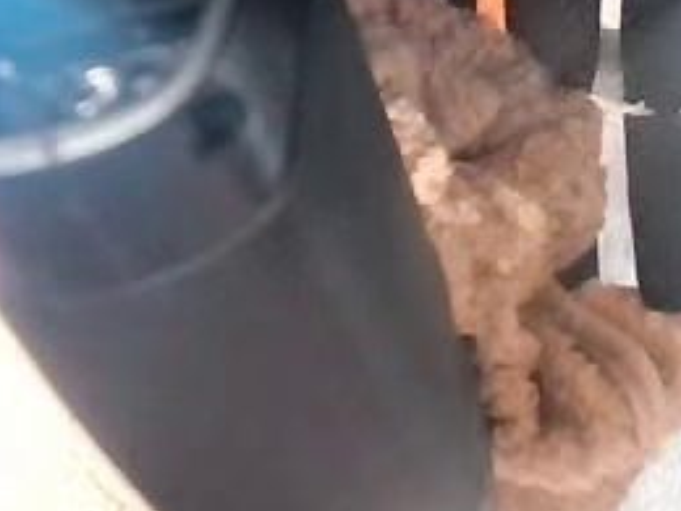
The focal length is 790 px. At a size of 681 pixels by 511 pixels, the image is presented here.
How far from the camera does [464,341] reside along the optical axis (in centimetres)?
8.3

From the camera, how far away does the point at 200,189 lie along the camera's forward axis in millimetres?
50

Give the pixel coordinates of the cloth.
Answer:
[533, 289]

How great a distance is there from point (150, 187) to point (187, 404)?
0.019 meters

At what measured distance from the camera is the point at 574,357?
9.1 centimetres

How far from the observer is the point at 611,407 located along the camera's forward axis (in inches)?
3.59

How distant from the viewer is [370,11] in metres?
0.088

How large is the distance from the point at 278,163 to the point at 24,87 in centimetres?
1.5

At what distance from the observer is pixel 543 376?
3.54 inches

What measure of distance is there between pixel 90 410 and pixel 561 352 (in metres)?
0.052

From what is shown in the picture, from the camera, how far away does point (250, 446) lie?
65 mm

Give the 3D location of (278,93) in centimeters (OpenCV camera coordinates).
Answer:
(-0.4, -1.1, 5.1)

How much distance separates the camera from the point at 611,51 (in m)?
0.111

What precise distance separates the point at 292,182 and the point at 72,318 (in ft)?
0.056

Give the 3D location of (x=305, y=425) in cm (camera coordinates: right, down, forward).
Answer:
(-0.2, 1.3, 6.5)
